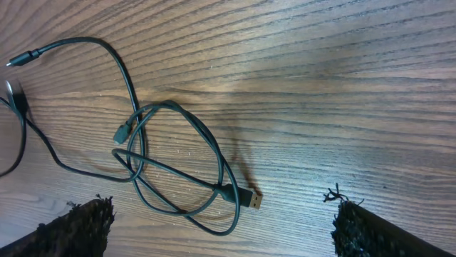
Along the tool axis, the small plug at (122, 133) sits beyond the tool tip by fifteen centimetres.
